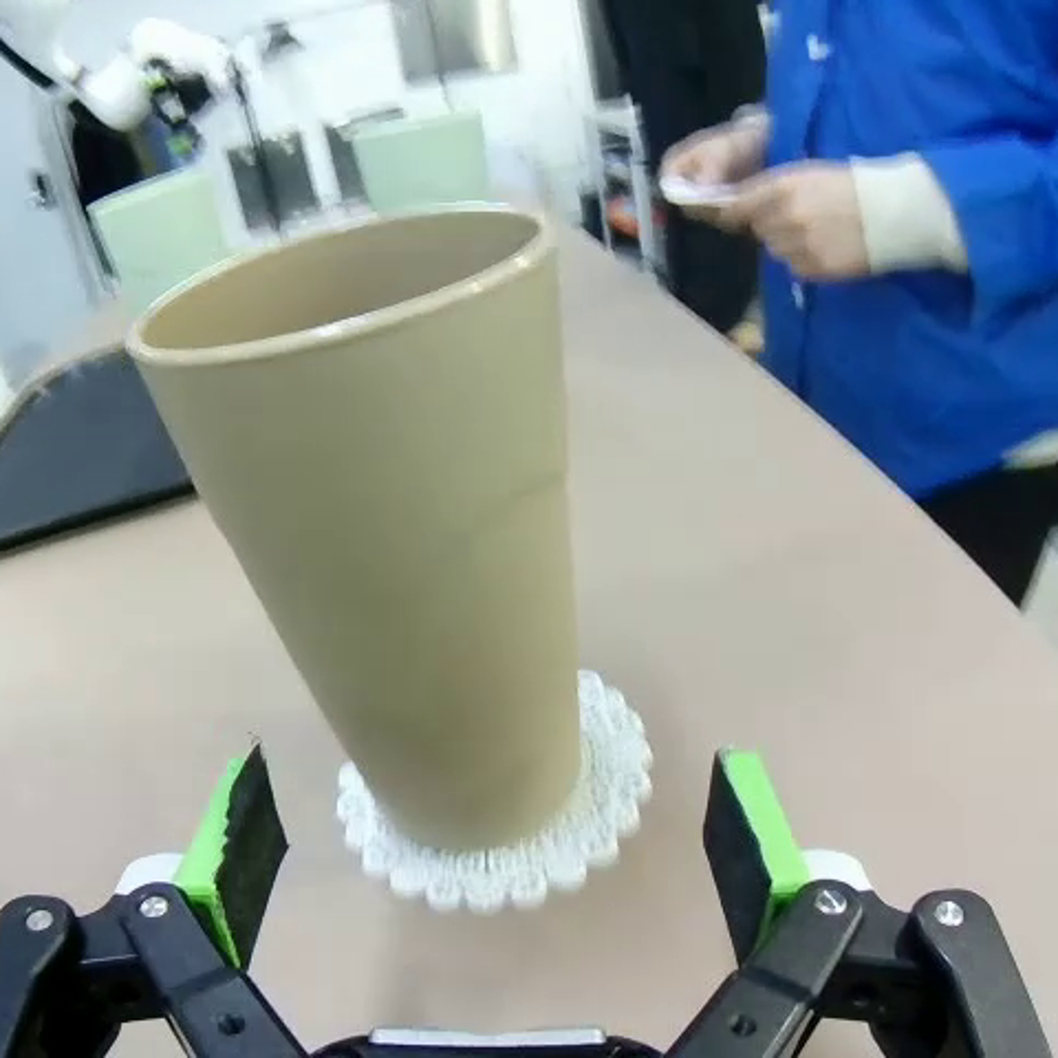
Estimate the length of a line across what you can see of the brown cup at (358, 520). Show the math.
Actual span ≈ 14.9 cm
Opposite edges: (336, 232), (380, 802)
Apparent span = √((380 - 336)² + (802 - 232)²) = 572 px
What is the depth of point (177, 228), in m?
0.465
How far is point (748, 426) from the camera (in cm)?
38.6
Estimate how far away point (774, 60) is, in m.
0.521
